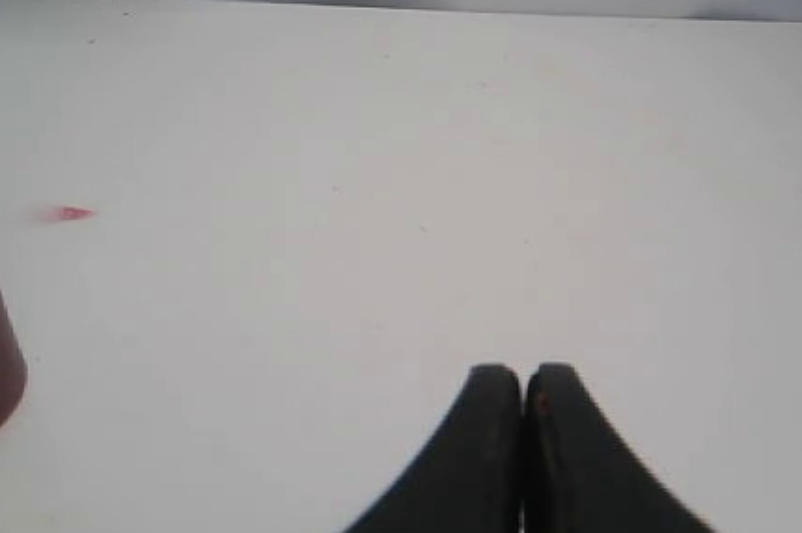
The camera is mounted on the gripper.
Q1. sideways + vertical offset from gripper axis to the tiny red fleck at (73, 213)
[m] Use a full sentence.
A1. To line the gripper up with the tiny red fleck at (73, 213) in its own frame, it should move 0.217 metres left and 0.085 metres down.

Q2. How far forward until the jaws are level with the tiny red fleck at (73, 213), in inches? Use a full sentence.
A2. Projected onto the approach axis, the distance from the fingertips to the tiny red fleck at (73, 213) comes to 13.4 inches.

